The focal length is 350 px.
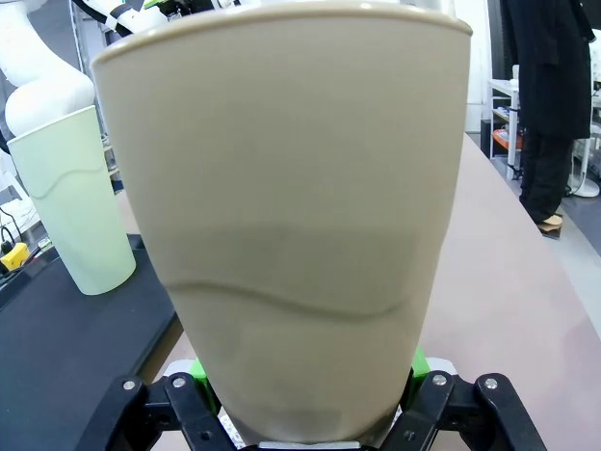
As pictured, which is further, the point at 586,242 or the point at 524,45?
the point at 586,242

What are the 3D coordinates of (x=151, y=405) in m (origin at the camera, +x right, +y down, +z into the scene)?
(-0.046, 0.054, 0.090)

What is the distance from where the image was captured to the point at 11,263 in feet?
1.88

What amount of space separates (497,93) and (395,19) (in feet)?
11.70

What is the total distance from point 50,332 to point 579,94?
195.7 cm

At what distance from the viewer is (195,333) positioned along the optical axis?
0.08 metres

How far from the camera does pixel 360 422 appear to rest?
0.10 metres

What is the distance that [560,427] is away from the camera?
0.11 meters

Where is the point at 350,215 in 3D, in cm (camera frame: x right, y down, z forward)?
(0.9, -0.2, 6.3)

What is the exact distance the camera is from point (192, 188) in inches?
2.46

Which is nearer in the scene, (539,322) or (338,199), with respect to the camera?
(338,199)

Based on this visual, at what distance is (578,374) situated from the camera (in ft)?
0.44

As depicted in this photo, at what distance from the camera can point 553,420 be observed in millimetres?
119

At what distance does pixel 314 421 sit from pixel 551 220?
2.18 meters

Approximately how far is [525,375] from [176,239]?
18.3 cm

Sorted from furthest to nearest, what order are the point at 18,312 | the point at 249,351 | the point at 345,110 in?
1. the point at 18,312
2. the point at 249,351
3. the point at 345,110

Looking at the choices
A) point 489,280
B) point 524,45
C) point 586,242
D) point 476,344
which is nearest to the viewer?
point 476,344

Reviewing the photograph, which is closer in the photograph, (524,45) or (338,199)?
(338,199)

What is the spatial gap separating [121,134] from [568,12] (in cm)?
191.1

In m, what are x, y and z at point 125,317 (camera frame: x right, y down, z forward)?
(-0.137, 0.071, 0.243)

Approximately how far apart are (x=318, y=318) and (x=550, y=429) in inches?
5.75

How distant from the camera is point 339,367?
8.0 centimetres

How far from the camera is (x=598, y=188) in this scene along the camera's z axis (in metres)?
1.92
